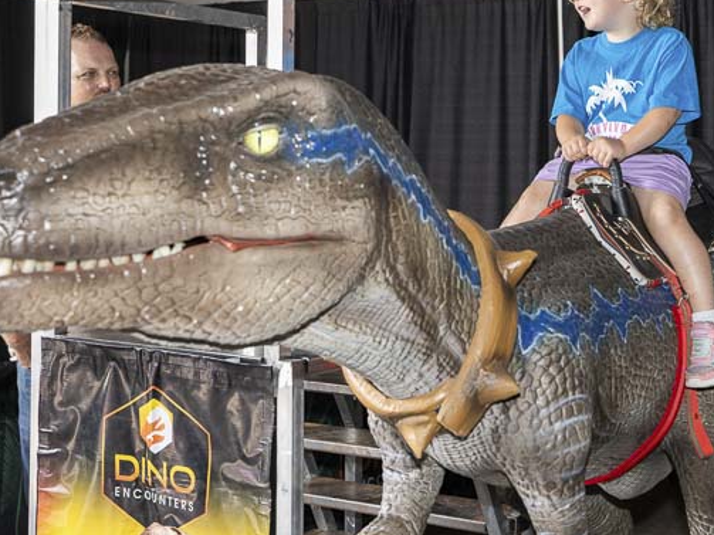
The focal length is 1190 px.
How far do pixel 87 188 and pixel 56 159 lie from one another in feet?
0.11

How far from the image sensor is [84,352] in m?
2.99

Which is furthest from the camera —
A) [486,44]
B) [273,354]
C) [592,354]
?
[486,44]

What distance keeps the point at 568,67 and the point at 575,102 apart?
0.07 metres

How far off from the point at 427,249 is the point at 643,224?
2.10 ft

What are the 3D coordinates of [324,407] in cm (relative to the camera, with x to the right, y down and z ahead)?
(-13, 54, 461)

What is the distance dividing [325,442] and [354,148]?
92.4 inches

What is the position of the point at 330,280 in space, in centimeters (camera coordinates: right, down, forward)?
(-3, 1, 114)

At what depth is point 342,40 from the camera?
6797 mm

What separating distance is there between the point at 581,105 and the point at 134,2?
1.21 m

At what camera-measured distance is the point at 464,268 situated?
1320 mm

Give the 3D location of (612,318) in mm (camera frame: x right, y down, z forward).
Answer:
(333, 67, 1536)

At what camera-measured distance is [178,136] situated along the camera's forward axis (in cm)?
104

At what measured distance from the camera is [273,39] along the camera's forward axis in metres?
2.40

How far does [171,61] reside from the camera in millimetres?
7404

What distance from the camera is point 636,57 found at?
199 centimetres

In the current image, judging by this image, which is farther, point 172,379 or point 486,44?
point 486,44

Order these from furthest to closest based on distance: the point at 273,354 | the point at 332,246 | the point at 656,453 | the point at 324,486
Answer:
the point at 324,486
the point at 273,354
the point at 656,453
the point at 332,246

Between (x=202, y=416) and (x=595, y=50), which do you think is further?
(x=202, y=416)

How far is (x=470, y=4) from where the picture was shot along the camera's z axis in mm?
6286

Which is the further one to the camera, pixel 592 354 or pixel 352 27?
pixel 352 27

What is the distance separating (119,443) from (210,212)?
2007 millimetres

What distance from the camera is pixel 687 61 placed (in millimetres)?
1961
